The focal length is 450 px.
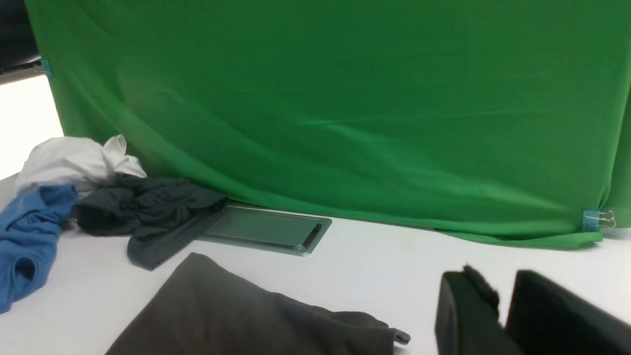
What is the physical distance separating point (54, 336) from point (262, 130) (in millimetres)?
394

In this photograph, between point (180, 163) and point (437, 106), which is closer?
point (437, 106)

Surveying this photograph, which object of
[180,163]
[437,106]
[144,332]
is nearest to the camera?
[144,332]

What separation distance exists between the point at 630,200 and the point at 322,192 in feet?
1.42

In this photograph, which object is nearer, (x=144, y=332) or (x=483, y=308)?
(x=483, y=308)

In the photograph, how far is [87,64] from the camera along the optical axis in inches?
31.08

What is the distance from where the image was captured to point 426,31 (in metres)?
0.57

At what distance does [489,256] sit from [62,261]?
60.5cm

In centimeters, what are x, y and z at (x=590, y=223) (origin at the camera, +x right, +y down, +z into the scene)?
(37.5, 5.5, 61.2)

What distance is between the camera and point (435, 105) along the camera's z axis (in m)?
0.61

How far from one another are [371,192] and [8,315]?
20.30 inches

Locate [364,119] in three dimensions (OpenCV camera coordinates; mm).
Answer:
(71, -94, 654)

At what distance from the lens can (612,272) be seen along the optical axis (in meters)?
0.56

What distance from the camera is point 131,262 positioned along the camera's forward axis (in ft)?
2.12

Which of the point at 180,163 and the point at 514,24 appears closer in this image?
the point at 514,24

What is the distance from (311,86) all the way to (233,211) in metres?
0.25

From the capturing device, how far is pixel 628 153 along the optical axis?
1.902 feet

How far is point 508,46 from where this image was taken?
0.55 metres

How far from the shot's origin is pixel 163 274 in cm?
61.1

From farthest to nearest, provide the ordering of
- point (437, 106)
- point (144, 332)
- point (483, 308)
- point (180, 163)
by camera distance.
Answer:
1. point (180, 163)
2. point (437, 106)
3. point (144, 332)
4. point (483, 308)

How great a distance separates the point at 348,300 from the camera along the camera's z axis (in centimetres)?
54.3

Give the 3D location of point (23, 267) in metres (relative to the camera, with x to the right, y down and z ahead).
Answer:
(-0.381, 0.111, 0.586)

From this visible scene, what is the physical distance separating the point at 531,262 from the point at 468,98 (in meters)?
0.23
